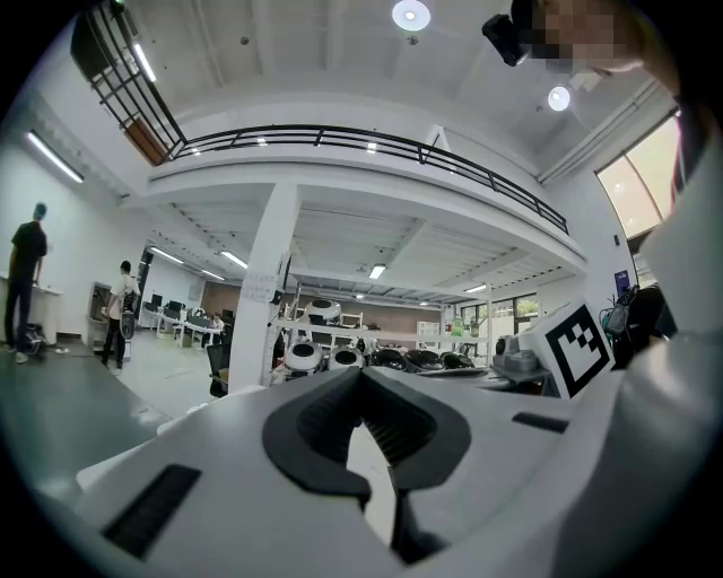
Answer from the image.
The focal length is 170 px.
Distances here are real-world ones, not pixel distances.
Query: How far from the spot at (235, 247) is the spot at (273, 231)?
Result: 10.2 ft
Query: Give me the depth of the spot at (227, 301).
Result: 15.8 ft
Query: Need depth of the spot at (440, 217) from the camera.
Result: 5.4 ft
